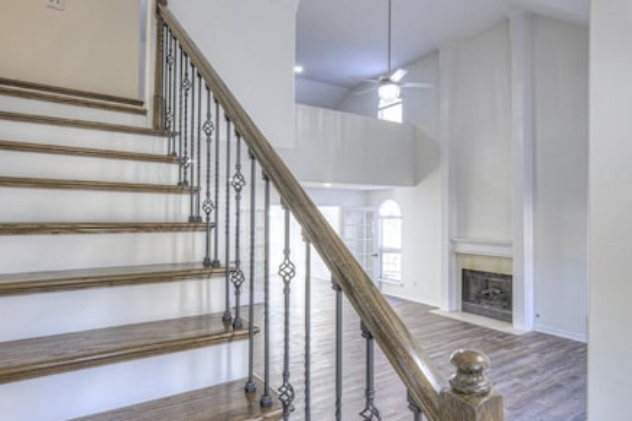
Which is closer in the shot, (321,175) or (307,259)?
(307,259)

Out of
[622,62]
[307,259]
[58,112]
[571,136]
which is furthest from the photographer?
[571,136]

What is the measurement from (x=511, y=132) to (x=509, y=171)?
586 mm

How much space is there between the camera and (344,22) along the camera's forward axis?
6249 mm

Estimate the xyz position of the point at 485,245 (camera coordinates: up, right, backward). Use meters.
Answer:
(-0.56, 2.72, -6.09)

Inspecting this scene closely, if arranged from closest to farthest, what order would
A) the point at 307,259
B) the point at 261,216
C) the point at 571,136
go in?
the point at 307,259 < the point at 571,136 < the point at 261,216

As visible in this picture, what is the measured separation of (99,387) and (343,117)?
5353 mm

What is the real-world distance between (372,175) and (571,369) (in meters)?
3.82

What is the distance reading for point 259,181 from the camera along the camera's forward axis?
167 inches

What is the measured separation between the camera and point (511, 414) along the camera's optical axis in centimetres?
312

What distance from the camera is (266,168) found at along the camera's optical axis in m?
1.35

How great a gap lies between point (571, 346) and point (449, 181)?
304cm

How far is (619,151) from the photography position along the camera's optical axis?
1.82 m

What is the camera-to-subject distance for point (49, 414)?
1238 mm

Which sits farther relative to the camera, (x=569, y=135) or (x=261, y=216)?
(x=261, y=216)

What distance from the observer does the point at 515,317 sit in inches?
216

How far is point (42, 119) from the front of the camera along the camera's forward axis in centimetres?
231

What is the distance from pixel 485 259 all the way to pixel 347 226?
303 cm

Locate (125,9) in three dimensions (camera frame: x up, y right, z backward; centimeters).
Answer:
(191, -179, -393)

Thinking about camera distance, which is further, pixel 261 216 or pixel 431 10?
pixel 261 216

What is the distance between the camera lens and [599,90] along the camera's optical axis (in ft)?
6.18

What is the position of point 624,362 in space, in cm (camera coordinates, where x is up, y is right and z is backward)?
(-73, 149, -178)

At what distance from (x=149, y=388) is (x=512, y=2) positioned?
616 cm
